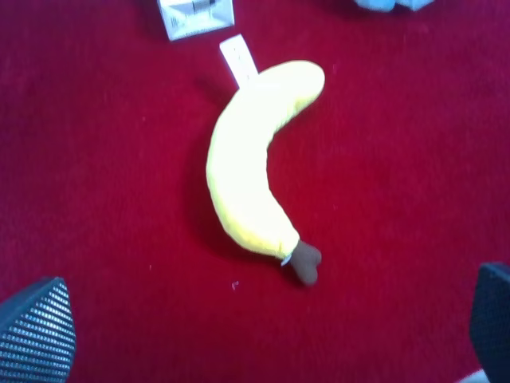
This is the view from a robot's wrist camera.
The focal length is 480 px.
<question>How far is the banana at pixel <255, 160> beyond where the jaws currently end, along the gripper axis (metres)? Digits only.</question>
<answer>0.242</answer>
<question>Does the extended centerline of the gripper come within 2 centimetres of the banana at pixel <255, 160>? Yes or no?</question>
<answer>No.</answer>
